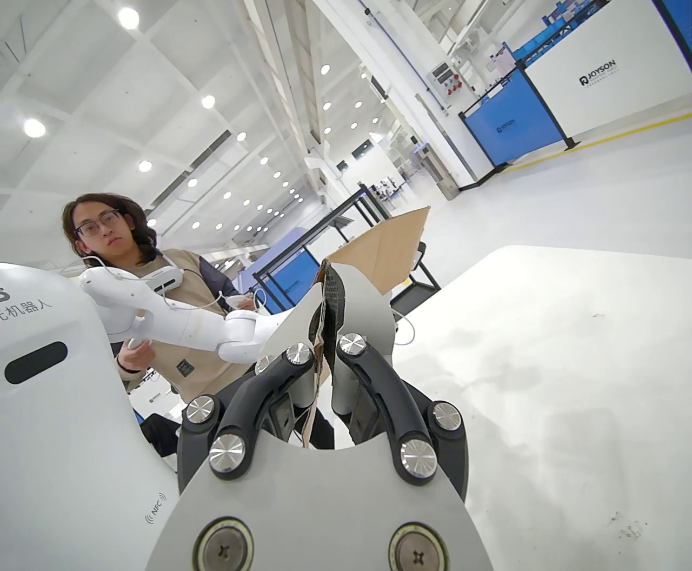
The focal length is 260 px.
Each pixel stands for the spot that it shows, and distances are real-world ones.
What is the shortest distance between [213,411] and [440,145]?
15.612 feet

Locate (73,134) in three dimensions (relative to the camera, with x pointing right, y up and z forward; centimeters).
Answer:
(-287.3, 170.2, 279.5)

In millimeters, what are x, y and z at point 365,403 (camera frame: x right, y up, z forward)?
(11, -38, 83)

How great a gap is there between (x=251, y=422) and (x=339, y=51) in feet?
20.566

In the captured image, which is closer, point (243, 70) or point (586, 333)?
point (586, 333)

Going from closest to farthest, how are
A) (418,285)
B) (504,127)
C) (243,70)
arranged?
1. (418,285)
2. (504,127)
3. (243,70)

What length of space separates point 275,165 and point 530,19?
5125 millimetres

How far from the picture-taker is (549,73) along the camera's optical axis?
2392mm

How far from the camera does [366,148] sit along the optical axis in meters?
5.965

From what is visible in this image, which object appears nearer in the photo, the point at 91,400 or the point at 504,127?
the point at 91,400

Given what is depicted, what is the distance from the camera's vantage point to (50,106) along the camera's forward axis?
2383 millimetres

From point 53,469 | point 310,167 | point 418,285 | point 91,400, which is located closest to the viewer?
point 53,469

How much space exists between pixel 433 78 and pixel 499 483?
4.757m

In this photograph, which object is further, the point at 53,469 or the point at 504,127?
the point at 504,127

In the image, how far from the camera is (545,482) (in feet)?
0.781

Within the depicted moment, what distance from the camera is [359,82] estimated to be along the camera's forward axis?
557.2cm

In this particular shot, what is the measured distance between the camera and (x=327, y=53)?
4540 millimetres

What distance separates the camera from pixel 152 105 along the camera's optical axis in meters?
3.210

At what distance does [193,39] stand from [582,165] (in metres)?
4.382

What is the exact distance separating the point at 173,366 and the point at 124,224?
485 millimetres

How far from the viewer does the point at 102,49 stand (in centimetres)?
232.0

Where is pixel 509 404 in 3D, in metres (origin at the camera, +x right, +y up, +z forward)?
(0.238, -0.158, 0.331)

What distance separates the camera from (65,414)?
283 mm
